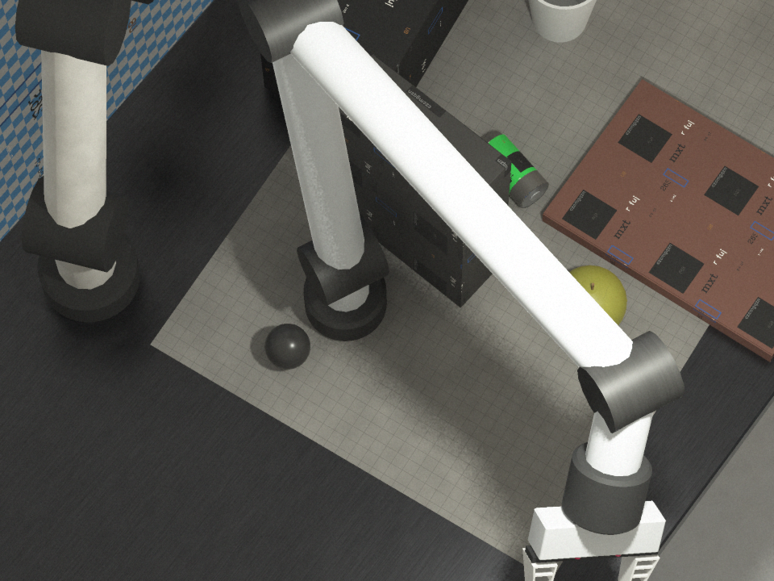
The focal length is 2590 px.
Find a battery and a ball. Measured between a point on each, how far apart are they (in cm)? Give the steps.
Battery: at (522, 174), depth ~ 229.1 cm
Ball: at (287, 346), depth ~ 222.4 cm
Difference in the image plane ~ 25.4 cm
Depth difference = 229.1 - 222.4 = 6.7 cm
Straight-line distance = sqrt(difference in the image plane**2 + depth difference**2) = sqrt(25.4**2 + 6.7**2) = 26.3 cm
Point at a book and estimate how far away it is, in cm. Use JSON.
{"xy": [680, 213], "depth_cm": 229.4}
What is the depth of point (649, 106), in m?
2.336
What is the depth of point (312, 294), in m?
2.247
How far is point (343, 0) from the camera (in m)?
2.287
